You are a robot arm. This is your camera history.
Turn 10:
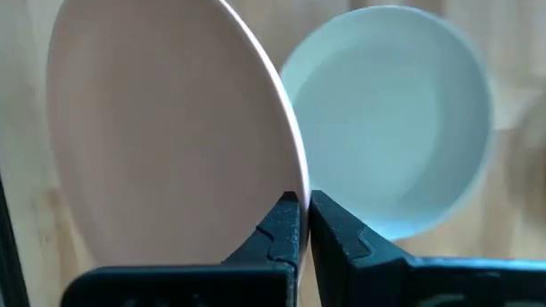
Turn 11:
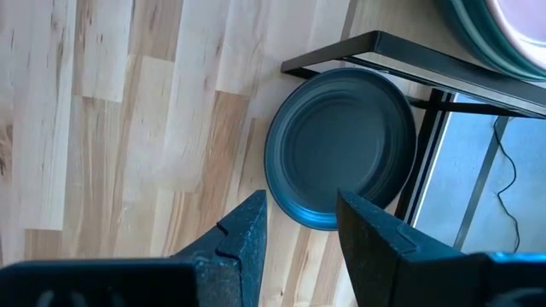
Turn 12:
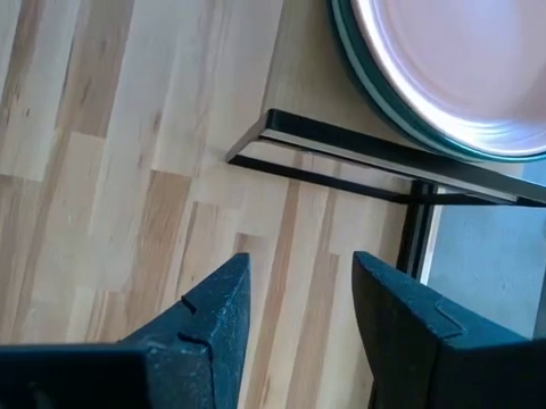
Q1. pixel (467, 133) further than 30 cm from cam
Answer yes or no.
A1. no

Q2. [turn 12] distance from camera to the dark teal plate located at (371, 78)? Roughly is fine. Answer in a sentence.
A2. In camera coordinates, the dark teal plate located at (371, 78) has a depth of 19 cm.

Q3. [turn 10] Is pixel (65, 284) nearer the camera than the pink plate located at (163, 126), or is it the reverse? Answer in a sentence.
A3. Between pixel (65, 284) and the pink plate located at (163, 126), the one closer to the camera is the pink plate located at (163, 126).

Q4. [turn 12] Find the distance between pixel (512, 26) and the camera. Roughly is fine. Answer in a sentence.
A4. Along the camera's viewing axis, pixel (512, 26) is 22 cm out.

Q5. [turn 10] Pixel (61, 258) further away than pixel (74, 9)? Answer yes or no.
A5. yes

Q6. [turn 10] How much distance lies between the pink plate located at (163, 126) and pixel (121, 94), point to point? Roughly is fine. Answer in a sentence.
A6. The actual distance between the pink plate located at (163, 126) and pixel (121, 94) is close to 3 cm.

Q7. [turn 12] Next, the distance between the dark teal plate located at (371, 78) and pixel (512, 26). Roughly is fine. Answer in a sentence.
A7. The direct distance between the dark teal plate located at (371, 78) and pixel (512, 26) works out to 11 cm.

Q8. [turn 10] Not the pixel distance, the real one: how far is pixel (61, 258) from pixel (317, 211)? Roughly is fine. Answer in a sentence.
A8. Pixel (317, 211) lies at a distance from pixel (61, 258) of about 29 cm.

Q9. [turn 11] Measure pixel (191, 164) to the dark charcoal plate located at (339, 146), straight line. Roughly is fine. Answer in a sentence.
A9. The dark charcoal plate located at (339, 146) lies at a distance from pixel (191, 164) of about 18 cm.

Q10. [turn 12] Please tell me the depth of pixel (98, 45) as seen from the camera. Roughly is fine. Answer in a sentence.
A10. Pixel (98, 45) appears at a camera distance of 33 cm.

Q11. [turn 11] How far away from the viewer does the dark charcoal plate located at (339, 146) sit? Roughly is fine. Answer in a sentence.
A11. The dark charcoal plate located at (339, 146) sits 35 cm from the camera.

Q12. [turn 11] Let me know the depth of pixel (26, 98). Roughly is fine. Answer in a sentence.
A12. From the look of it, pixel (26, 98) is 25 cm from the camera.

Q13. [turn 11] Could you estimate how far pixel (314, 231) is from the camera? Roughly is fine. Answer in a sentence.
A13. The z-distance from the camera to pixel (314, 231) is 37 cm.

